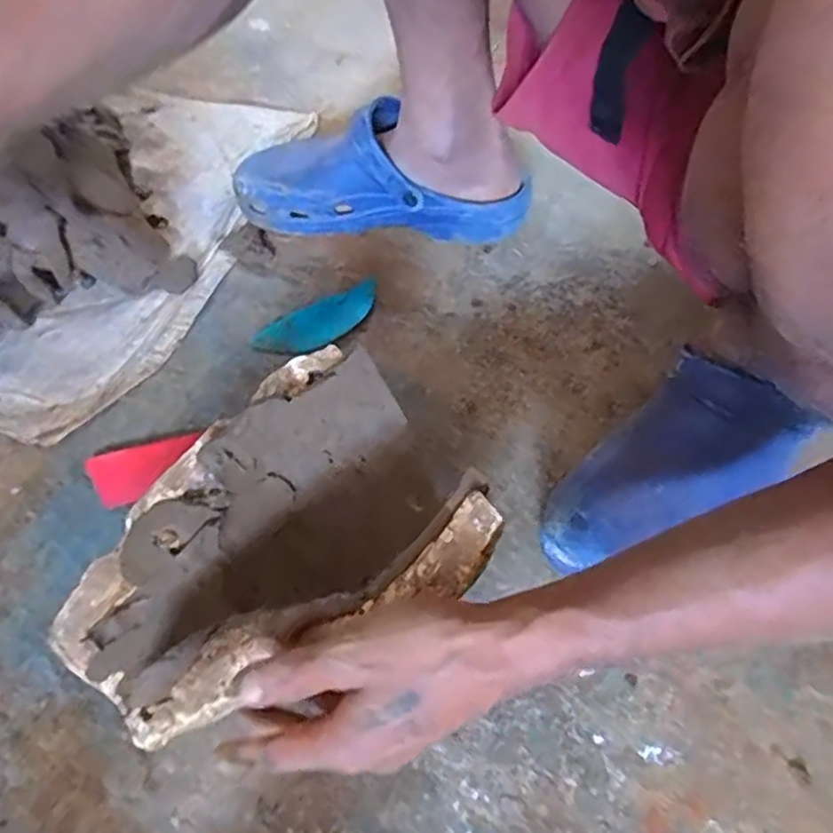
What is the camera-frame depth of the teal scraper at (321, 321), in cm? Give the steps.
Opposite edges: (252, 346), (376, 290)
Physical size across the line of sight: about 11.8 cm
Size in the image = sqrt((376 - 252)^2 + (346 - 290)^2) = 136 px
Focal length: about 680 px
Distance = focal length * physical size / size in the image = 680 * 11.8 / 136 = 59.0 cm
